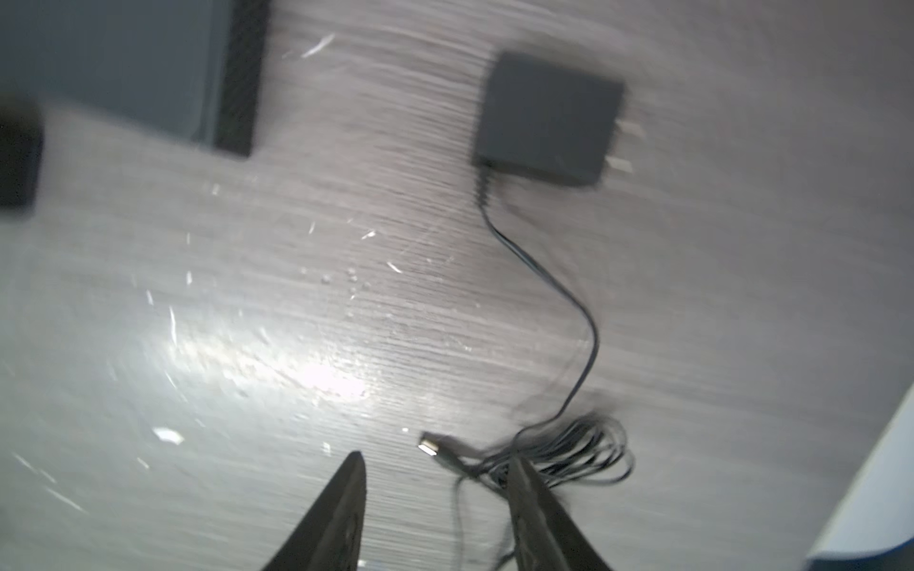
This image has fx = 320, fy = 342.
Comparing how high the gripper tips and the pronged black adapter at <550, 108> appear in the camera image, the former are lower.
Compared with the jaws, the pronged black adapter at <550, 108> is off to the right.
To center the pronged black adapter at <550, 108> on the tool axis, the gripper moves 0.042 m to the right and 0.090 m up.
